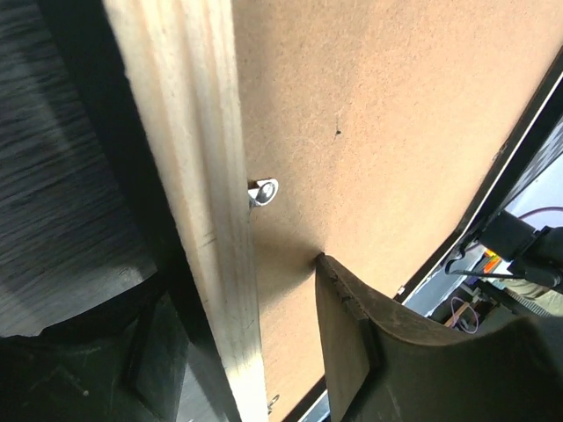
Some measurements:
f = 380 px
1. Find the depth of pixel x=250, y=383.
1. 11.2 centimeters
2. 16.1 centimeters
2
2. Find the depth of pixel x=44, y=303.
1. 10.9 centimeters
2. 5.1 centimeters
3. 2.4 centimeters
1
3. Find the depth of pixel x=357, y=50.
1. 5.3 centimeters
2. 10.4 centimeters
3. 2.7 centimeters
2
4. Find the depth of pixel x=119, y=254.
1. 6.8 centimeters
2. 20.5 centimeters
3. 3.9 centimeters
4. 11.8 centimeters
4
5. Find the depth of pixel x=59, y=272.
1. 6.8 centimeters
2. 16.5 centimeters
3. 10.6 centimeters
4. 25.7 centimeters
3
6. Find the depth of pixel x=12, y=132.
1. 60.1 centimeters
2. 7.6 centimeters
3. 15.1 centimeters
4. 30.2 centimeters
2
